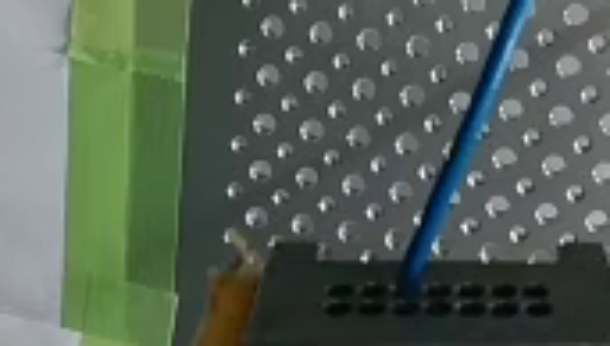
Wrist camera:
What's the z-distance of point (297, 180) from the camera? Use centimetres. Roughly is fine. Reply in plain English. Estimated at 45 cm.
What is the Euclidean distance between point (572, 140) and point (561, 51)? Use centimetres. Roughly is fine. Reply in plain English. 4 cm
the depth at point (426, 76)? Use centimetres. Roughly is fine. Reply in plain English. It's 42 cm away.
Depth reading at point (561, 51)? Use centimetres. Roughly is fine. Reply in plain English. 41 cm.
